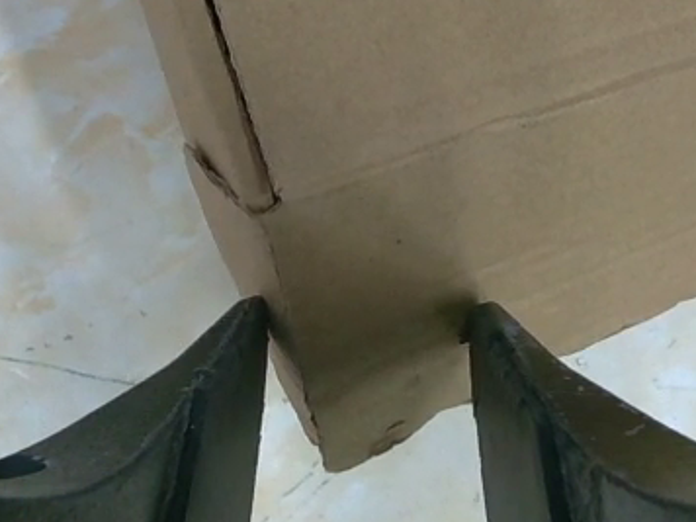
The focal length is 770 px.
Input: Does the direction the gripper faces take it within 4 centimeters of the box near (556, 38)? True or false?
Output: False
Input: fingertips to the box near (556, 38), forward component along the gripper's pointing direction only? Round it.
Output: 0.04 meters
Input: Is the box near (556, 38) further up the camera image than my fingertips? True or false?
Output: True
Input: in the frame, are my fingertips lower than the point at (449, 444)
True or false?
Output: False
